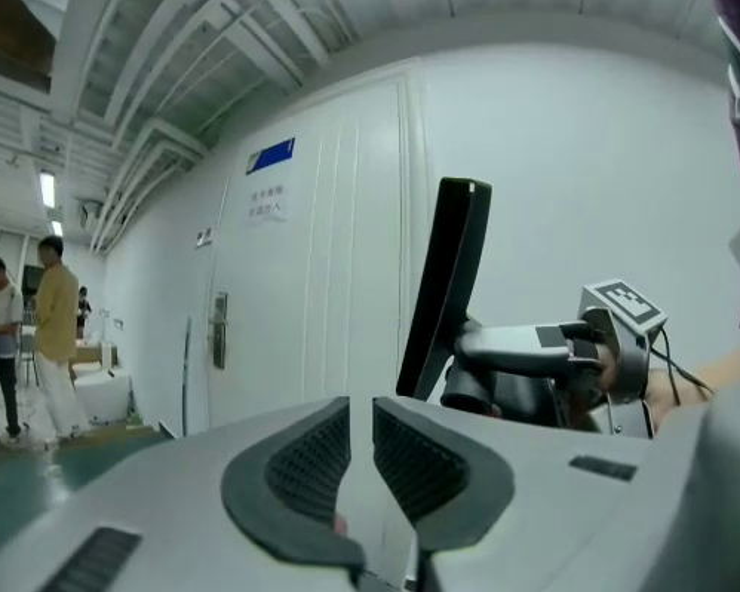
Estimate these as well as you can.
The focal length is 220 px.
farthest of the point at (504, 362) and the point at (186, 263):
The point at (186, 263)
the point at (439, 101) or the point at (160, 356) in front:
The point at (439, 101)
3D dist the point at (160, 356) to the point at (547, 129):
2.444 m
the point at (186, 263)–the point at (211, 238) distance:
0.329 m
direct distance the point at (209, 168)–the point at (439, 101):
1.518 m
